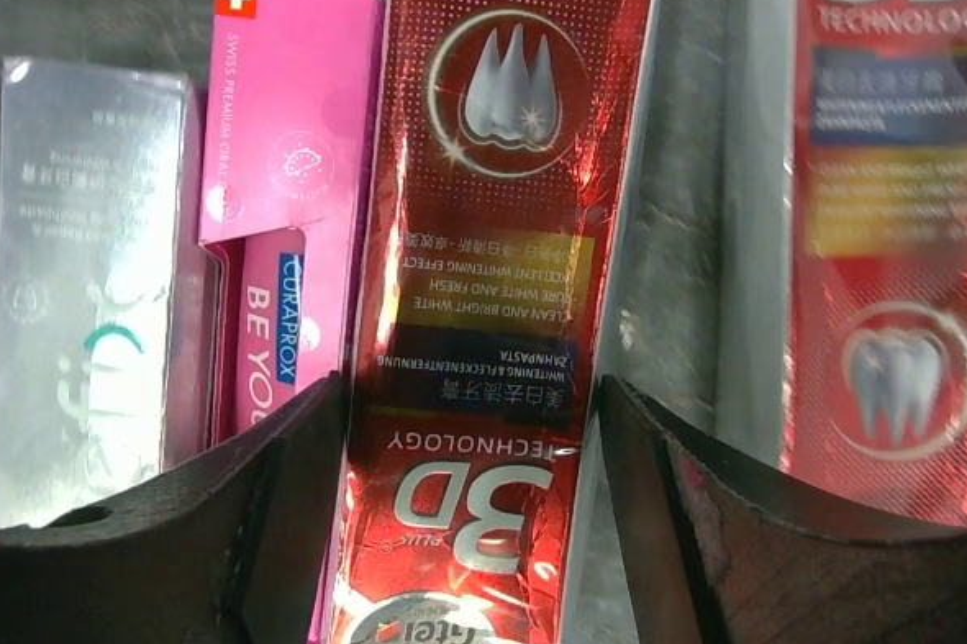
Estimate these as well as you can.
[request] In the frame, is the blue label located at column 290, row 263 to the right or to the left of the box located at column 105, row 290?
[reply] Right.
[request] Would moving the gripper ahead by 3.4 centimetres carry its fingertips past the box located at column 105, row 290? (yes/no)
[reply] Yes.
